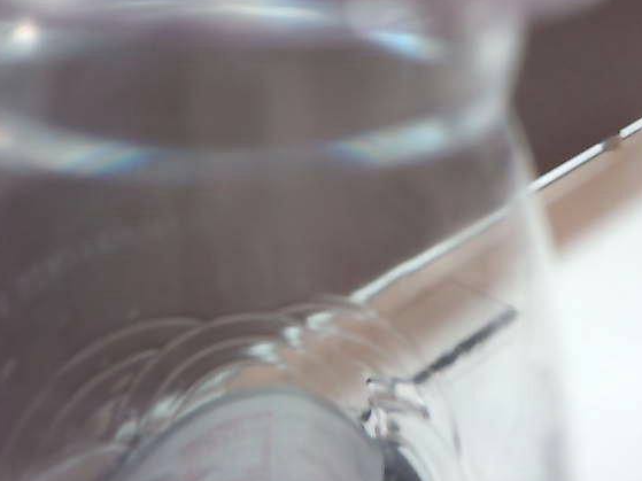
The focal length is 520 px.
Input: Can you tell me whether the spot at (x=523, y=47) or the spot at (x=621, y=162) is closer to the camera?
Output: the spot at (x=523, y=47)
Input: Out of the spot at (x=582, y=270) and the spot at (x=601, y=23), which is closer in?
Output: the spot at (x=582, y=270)
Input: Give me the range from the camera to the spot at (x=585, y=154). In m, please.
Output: 0.659 meters
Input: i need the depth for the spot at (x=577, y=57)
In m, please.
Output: 0.575 meters
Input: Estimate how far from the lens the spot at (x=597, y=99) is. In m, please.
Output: 0.619 meters
